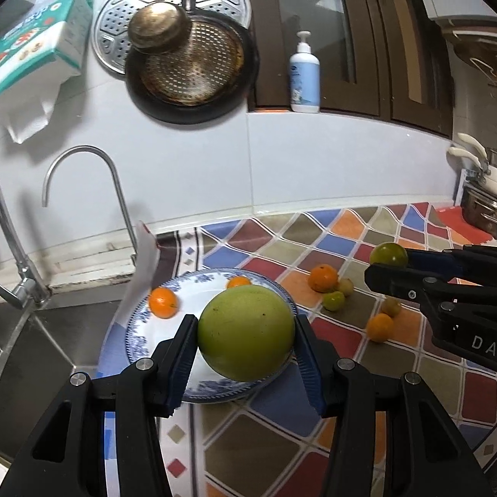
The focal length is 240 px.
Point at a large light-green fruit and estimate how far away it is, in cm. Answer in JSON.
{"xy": [246, 333], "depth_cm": 9.1}
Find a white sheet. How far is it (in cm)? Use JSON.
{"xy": [140, 275], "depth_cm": 34.0}
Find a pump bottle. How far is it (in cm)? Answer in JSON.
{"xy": [304, 77], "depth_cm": 34.6}
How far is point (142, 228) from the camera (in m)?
0.38
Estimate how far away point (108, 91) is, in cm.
28.7
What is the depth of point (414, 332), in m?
0.24
